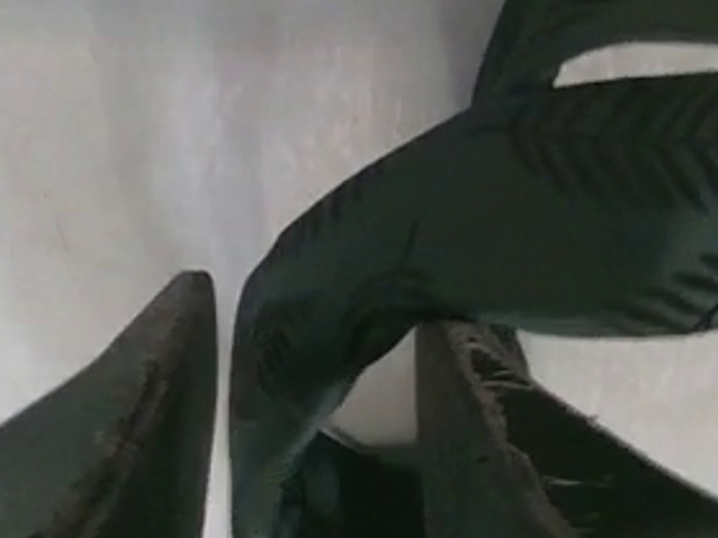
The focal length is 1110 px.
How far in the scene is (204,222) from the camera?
0.642ft

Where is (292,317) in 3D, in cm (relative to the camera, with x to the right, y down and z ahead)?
(-0.9, 0.6, 15.4)

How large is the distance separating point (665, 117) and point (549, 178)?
0.02 metres

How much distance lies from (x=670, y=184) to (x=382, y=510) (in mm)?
102

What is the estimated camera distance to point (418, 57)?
0.18m

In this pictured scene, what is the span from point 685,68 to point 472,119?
0.166 ft

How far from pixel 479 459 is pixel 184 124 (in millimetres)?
108

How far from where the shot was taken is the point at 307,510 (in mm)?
210

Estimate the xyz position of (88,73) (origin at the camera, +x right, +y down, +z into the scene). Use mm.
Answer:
(-44, -32, 178)

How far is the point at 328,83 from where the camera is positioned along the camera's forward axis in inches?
7.15

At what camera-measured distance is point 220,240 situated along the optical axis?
19.8 cm

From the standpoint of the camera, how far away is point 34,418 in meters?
0.10

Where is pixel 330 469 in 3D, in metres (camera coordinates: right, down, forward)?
(-0.006, 0.038, 0.218)

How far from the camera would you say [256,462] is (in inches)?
6.64

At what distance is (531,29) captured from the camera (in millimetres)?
163

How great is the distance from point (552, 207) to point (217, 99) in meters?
0.06

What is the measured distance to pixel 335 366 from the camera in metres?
0.15
